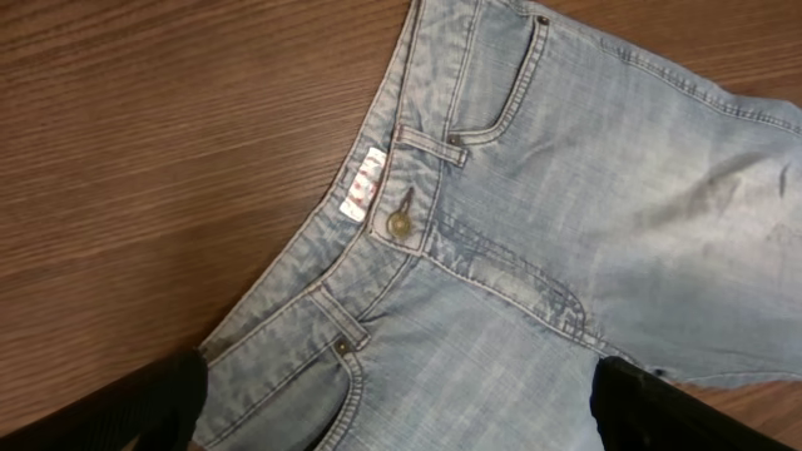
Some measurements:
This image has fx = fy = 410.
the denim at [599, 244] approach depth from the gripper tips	0.210 m
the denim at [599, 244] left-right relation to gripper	right
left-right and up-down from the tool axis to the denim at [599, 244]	right by 0.155 m, then down by 0.081 m
